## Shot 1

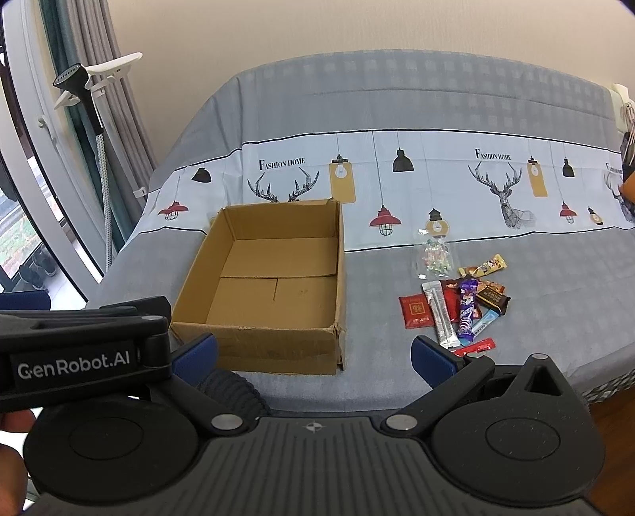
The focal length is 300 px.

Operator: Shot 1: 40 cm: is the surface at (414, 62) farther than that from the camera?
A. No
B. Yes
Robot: B.
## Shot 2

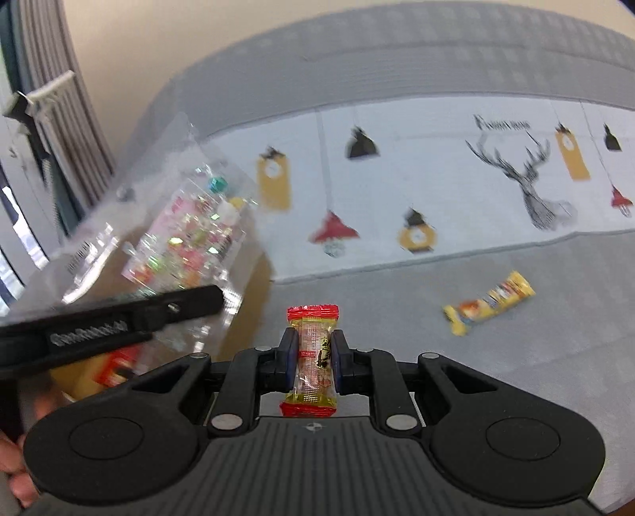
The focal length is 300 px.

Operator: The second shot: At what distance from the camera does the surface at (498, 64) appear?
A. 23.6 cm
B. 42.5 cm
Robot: B.
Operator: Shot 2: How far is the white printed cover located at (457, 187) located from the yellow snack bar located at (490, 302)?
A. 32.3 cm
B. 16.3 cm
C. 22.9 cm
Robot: C.
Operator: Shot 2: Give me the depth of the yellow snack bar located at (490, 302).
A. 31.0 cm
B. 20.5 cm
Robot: A.
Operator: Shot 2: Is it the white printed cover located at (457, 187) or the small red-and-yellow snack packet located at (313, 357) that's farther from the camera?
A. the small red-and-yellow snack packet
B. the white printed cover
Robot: B.
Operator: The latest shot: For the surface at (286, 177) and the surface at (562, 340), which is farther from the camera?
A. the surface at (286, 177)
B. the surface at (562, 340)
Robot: A.
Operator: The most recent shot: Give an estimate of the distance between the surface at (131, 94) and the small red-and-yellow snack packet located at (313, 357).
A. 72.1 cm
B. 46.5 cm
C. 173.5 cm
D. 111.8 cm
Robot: D.
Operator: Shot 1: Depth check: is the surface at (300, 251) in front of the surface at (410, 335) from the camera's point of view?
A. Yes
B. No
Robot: B.
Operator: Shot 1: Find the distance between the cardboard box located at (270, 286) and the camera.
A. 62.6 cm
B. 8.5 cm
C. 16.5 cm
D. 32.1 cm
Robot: A.
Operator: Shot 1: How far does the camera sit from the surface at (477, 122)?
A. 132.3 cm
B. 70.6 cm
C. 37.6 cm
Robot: B.
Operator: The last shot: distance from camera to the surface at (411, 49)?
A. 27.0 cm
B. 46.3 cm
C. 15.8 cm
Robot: B.
